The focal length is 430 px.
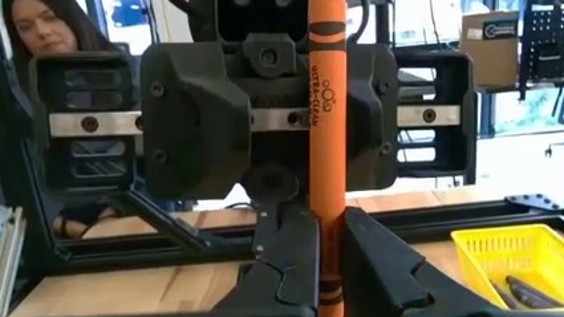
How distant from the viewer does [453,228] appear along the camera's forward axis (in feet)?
1.957

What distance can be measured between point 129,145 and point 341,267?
11.9 centimetres

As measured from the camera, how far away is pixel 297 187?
0.186m

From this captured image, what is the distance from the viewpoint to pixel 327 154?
0.096 m

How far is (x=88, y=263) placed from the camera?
610 mm

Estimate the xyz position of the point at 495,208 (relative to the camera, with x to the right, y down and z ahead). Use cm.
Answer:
(32.2, 7.6, 63.6)

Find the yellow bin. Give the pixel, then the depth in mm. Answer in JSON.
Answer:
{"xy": [540, 264], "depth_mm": 488}

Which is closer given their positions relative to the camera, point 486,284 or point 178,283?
point 486,284

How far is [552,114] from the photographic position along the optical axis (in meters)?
3.314

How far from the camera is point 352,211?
0.102 meters

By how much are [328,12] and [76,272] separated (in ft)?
2.056

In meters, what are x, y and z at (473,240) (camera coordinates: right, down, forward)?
(0.224, 0.096, 0.497)

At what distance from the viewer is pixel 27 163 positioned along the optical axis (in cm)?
56.3

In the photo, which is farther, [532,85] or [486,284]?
[532,85]

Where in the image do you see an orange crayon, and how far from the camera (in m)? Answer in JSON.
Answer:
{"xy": [327, 139], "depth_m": 0.096}

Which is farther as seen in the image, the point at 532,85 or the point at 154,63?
the point at 532,85

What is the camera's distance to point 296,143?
185 millimetres

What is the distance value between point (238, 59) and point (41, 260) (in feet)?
1.810

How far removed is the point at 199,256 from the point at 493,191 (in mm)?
485
